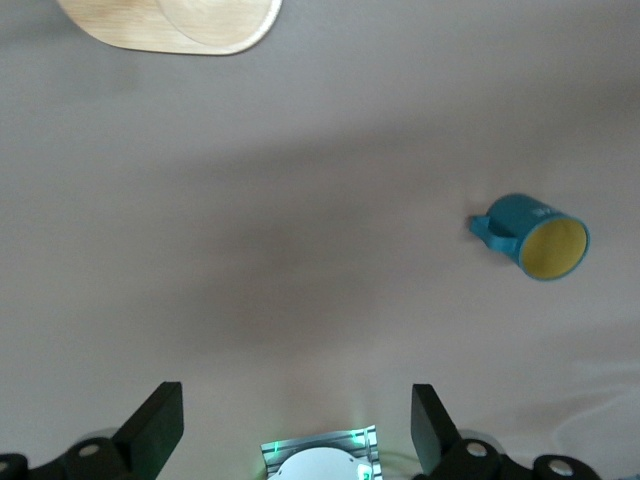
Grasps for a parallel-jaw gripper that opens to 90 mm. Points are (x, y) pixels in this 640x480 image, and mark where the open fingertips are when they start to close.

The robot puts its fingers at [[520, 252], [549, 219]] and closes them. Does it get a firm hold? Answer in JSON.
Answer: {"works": false, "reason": "too_narrow"}

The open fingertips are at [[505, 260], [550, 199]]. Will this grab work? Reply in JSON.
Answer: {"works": true}

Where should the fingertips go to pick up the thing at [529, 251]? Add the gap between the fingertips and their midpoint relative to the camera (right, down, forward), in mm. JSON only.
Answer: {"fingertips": [[508, 265], [562, 205]], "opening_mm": 90, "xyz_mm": [249, -10, 453]}

